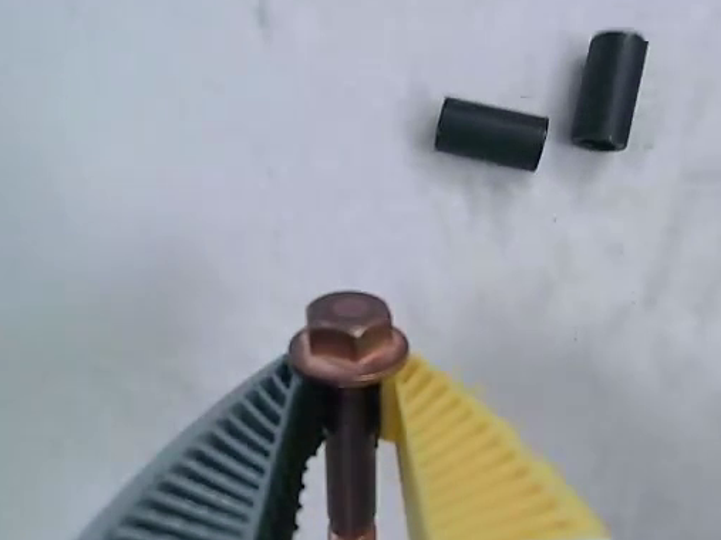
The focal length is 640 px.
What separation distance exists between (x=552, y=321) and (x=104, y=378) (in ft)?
0.51

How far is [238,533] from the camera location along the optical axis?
0.08 metres

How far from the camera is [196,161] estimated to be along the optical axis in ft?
0.76

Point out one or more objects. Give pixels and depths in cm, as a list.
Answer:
- copper bolt [349, 338]: 11.1 cm

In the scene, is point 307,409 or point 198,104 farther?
point 198,104

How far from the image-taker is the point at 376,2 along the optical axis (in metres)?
0.23

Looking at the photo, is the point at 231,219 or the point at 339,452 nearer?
the point at 339,452

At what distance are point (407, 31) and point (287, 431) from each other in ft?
0.54

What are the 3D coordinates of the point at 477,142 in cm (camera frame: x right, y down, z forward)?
(3.7, -4.0, 20.1)

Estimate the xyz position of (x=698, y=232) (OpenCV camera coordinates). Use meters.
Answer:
(0.111, -0.012, 0.207)

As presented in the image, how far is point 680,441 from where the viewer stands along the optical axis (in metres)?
0.20

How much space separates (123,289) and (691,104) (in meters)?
0.20

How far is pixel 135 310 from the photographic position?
0.755ft

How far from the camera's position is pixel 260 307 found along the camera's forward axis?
0.735 ft

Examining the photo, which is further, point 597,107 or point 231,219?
point 231,219

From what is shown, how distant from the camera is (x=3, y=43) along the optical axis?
24.3 centimetres

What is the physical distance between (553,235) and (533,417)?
6.1 cm

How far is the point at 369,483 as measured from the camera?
125 millimetres
